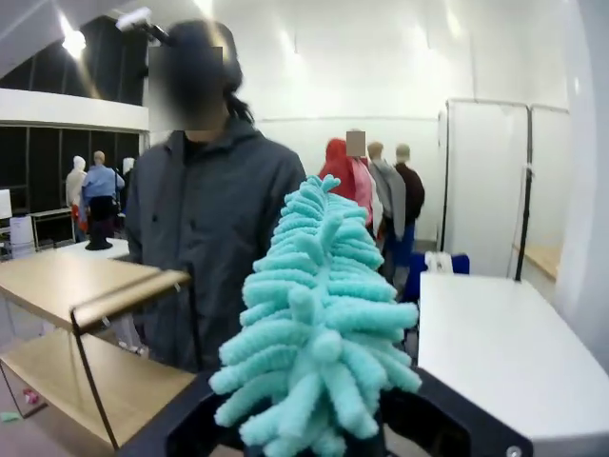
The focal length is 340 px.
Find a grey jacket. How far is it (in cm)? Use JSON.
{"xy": [390, 183], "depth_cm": 322.2}
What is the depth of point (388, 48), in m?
5.507
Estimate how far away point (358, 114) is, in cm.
596.3
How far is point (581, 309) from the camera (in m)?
1.057
